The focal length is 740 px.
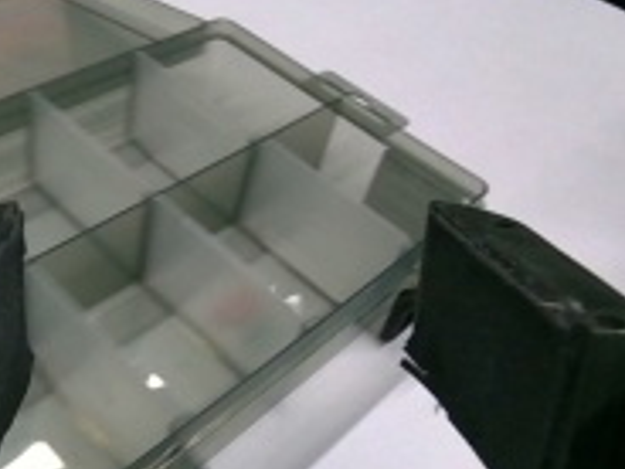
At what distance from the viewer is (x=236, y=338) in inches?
8.90

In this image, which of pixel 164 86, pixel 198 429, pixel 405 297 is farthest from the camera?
pixel 164 86

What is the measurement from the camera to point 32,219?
0.835ft

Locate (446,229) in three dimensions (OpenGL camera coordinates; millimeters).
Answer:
(17, 1, -99)

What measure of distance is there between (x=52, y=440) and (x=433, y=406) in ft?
0.40

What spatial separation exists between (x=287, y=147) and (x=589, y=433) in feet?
0.68

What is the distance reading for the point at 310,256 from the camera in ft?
0.86

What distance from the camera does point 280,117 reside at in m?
0.31

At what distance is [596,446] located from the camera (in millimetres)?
80

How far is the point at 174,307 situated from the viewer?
0.24 metres

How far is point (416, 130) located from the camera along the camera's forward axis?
0.36 m

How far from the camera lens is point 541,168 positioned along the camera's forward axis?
0.36 m

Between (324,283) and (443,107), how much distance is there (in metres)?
0.15

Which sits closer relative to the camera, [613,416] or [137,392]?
[613,416]

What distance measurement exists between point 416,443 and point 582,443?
0.16m

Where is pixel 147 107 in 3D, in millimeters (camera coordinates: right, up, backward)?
(-64, 50, -283)

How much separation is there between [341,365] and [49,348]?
0.316ft

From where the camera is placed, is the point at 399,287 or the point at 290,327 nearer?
the point at 290,327

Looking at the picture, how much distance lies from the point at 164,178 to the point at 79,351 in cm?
11.5

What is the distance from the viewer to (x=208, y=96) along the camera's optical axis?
1.080ft

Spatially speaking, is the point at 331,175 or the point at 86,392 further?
the point at 331,175

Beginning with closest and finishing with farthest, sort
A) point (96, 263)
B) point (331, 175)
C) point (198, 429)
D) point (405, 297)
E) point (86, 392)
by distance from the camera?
point (198, 429), point (86, 392), point (96, 263), point (405, 297), point (331, 175)

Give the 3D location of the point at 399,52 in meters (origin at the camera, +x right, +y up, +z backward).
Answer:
(0.044, 0.096, -0.409)
